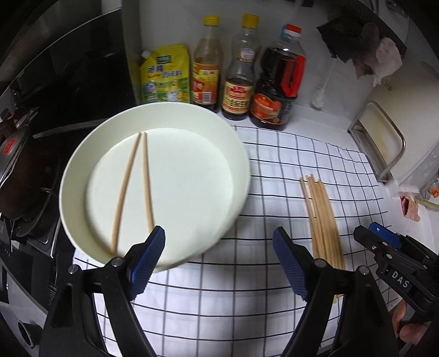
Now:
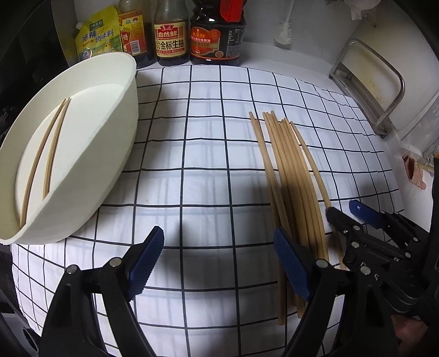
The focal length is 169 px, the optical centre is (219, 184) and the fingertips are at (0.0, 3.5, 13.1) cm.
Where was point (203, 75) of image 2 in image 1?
[266, 140]
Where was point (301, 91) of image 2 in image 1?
[330, 154]
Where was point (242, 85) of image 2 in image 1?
[292, 151]
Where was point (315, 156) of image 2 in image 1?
[336, 207]
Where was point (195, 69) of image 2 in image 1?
[260, 133]
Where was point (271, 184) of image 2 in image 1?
[313, 226]
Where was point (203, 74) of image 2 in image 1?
[266, 138]
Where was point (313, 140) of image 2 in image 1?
[335, 195]
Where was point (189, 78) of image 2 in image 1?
[256, 141]
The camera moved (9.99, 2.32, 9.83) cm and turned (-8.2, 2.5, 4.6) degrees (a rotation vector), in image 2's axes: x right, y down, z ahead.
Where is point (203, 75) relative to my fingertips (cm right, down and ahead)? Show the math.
Match in image 1: (266, 140)
Lens distortion: too large to triangulate
Estimated depth ≈ 22.3 cm
Right of the camera ≈ -2.4 cm
Down from the camera ≈ -17.0 cm
Offset = (right, down, depth) − fingertips = (-2.4, -17.0, 22.3) − (0.0, 3.5, 13.1) = (-2.4, -20.5, 9.2) cm
Between the fingers? no
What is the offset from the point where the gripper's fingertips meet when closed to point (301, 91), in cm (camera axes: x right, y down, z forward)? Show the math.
Match in image 1: (330, 154)
Lens distortion: too large to triangulate
Estimated depth ≈ 23.6 cm
Right of the camera ≈ 14.5 cm
Down from the camera ≈ -16.4 cm
Offset = (right, down, depth) − fingertips = (14.5, -16.4, 23.6) − (0.0, 3.5, 13.1) = (14.5, -19.9, 10.5) cm
Between the fingers? no
